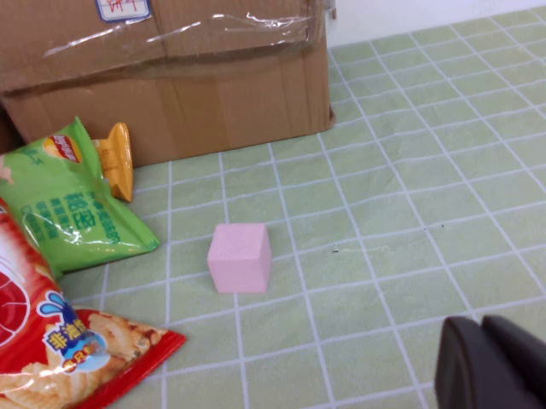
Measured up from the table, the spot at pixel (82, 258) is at 2 cm.
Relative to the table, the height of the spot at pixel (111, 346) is 2 cm.
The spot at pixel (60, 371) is 5 cm above the table.
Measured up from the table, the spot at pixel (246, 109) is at 5 cm.
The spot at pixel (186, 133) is 3 cm above the table.
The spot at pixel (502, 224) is 0 cm above the table.
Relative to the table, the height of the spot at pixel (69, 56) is 12 cm.
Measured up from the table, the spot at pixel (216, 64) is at 10 cm.
